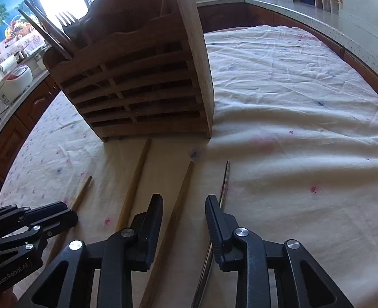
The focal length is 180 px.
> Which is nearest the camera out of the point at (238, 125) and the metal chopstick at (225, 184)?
The metal chopstick at (225, 184) is closer to the camera.
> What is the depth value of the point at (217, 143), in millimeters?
About 164 millimeters.
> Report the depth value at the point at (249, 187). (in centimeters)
It's about 13.1 centimeters away.
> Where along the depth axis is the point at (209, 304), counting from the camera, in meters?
I'd say 0.084 meters.
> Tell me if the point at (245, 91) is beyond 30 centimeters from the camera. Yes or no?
No.
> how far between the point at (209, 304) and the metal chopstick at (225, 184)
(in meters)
They're about 0.093 meters apart.
